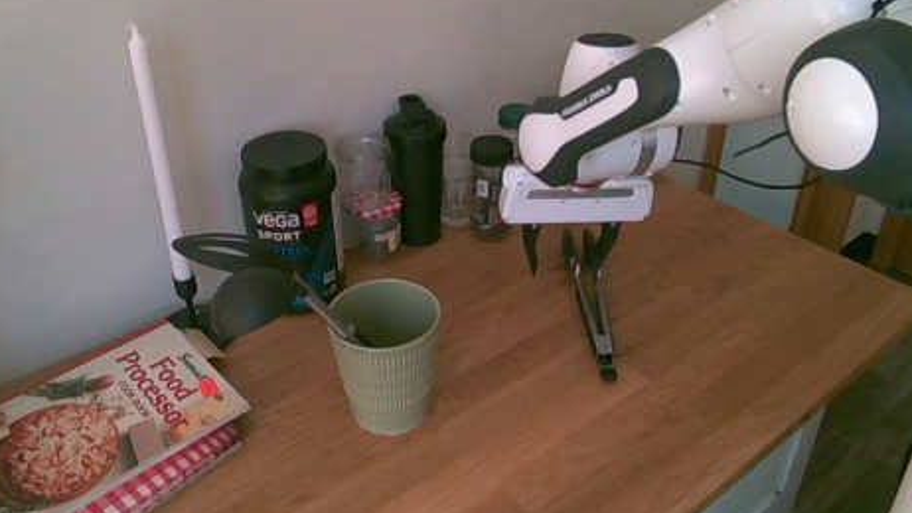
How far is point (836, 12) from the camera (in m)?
0.518
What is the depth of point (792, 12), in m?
0.544
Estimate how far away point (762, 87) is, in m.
0.596
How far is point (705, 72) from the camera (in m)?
0.633
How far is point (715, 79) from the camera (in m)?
0.628
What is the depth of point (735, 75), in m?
0.612
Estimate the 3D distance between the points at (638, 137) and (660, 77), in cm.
17.2
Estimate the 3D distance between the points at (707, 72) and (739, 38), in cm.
4.4
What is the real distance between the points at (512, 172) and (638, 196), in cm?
16.9
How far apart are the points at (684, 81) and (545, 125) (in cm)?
18.1
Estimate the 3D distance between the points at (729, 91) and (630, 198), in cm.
39.1
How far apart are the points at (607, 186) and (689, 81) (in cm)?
35.7
